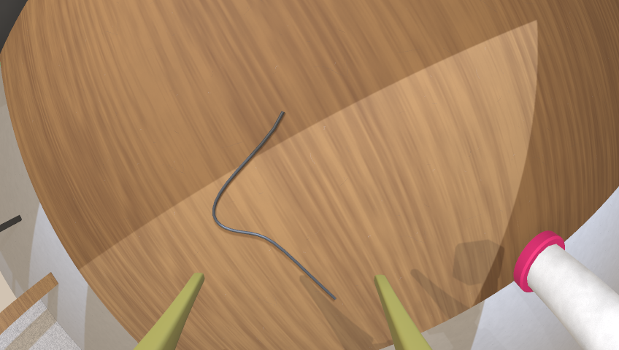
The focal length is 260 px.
<question>Tell me the distance between pixel x=480, y=343 and pixel x=550, y=189.
(A) 376 mm
(B) 1651 mm
(C) 788 mm
(D) 180 mm</question>
<answer>B</answer>
<question>From the camera, how far is pixel x=416, y=297?
(A) 106 mm
(B) 271 mm
(C) 169 mm</question>
<answer>B</answer>
<question>If you measured straight from pixel x=379, y=316 to pixel x=416, y=297 with a ruler, what would you get?
(A) 136 mm
(B) 51 mm
(C) 83 mm</question>
<answer>B</answer>
<question>Can you tell how far pixel x=480, y=343 is from the camera?
(A) 1899 mm
(B) 462 mm
(C) 740 mm
(D) 1186 mm</question>
<answer>D</answer>
<question>Where along the depth axis is pixel x=379, y=316, counting from the camera?
(A) 280 mm
(B) 682 mm
(C) 437 mm
(D) 180 mm</question>
<answer>A</answer>
<question>If I'm looking through this camera, how far away is pixel x=331, y=258?
(A) 261 mm
(B) 407 mm
(C) 167 mm
(D) 107 mm</question>
<answer>A</answer>
<question>Find the distance between pixel x=388, y=339 and the camera.
(A) 292 mm
(B) 536 mm</question>
<answer>A</answer>
